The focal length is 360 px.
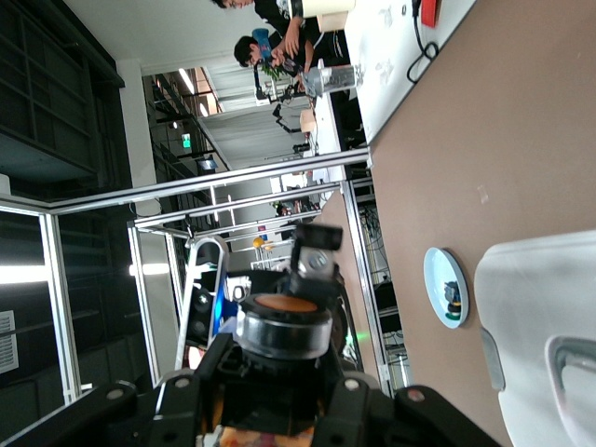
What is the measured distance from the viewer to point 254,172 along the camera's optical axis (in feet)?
4.37

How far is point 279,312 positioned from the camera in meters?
0.13

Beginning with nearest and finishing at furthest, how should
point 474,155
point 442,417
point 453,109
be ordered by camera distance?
point 442,417 < point 474,155 < point 453,109

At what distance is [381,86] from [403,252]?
500mm

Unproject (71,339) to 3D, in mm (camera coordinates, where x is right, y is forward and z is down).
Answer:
(-799, 1245, 399)

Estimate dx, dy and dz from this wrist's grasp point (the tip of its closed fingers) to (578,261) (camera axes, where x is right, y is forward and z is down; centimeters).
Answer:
(20.2, 8.1, -3.5)

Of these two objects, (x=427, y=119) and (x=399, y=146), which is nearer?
(x=427, y=119)

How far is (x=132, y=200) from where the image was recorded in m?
1.31

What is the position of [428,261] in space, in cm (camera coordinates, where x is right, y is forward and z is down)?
(31.2, 87.3, 8.8)

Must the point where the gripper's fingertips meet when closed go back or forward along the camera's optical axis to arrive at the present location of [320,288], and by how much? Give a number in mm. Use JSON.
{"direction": "forward", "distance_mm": 58}

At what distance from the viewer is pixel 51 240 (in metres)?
1.23

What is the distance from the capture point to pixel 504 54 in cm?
50.6

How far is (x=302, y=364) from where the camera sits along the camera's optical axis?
0.418ft

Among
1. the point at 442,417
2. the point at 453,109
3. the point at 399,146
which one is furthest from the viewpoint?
the point at 399,146

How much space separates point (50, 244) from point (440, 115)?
4.214 feet

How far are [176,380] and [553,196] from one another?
51.0 cm

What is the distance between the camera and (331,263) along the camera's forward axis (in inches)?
9.53

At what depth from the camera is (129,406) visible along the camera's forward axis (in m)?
0.11

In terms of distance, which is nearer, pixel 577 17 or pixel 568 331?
pixel 568 331

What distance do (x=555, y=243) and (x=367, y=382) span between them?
22.5 cm

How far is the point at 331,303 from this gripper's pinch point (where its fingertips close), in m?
0.06

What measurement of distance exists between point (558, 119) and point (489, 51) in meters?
0.17

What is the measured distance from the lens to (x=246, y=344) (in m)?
0.13

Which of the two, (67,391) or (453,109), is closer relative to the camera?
(453,109)

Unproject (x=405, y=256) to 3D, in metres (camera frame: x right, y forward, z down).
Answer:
(0.322, 1.102, 0.097)

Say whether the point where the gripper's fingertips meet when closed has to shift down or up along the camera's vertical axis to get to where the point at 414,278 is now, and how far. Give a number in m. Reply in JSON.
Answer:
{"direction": "down", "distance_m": 0.099}

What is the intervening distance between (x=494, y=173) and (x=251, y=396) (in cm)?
58.1
